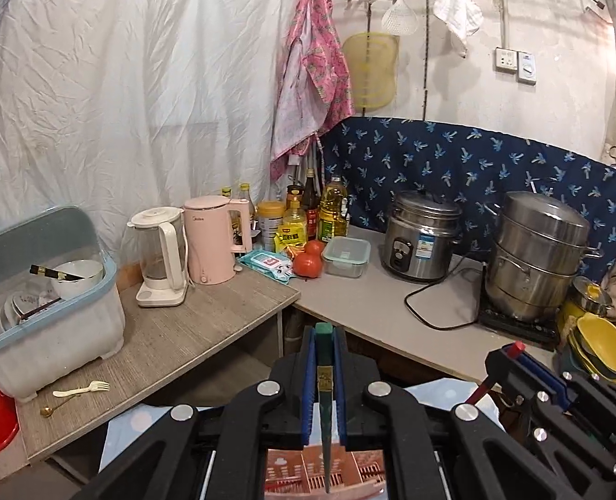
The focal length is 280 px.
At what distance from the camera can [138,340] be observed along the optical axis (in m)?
0.540

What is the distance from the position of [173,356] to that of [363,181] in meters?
1.029

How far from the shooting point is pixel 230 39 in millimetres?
751

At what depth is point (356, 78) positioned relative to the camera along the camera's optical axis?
3.691 feet

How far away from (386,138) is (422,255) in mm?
535

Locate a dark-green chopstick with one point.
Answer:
(325, 403)

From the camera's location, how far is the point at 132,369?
46.1 cm

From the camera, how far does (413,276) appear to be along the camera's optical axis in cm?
86.2

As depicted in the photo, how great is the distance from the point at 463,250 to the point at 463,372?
67.1 cm

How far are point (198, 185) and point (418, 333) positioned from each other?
2.641 feet

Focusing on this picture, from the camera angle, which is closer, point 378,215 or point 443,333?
point 443,333

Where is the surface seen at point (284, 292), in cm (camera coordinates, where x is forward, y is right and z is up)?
(76.5, -6.5, -11.6)

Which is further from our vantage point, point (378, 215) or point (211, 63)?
point (378, 215)

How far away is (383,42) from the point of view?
0.989 metres

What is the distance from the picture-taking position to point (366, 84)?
1.113m

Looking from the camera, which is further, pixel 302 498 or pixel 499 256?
pixel 499 256

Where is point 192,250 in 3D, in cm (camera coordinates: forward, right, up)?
(74.4, -32.3, 0.1)

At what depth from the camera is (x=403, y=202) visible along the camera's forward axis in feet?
2.730
